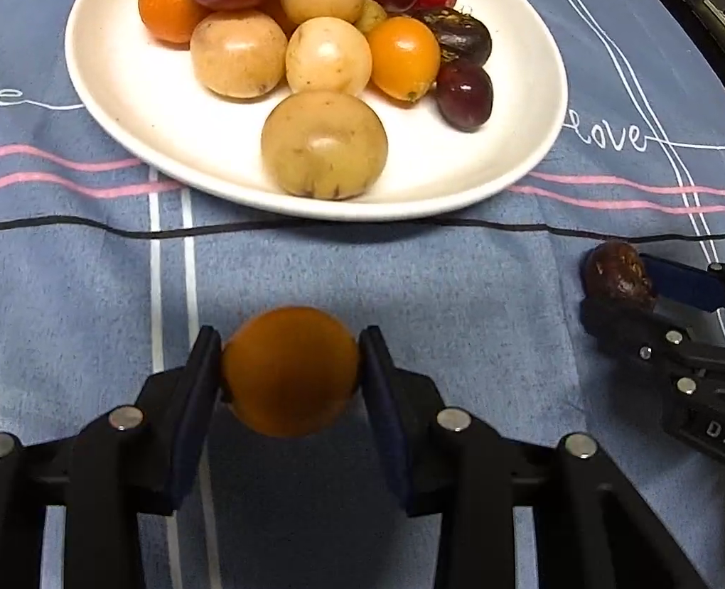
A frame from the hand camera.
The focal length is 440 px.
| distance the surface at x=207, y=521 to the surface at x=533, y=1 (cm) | 36.9 |
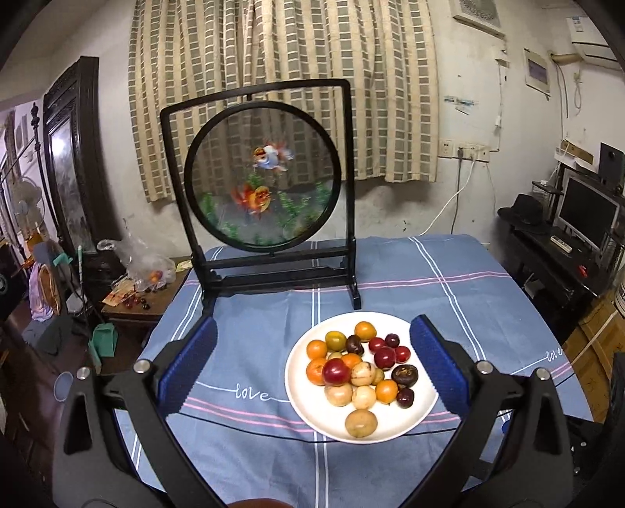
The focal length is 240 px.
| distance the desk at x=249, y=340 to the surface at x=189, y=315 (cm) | 17.2 |
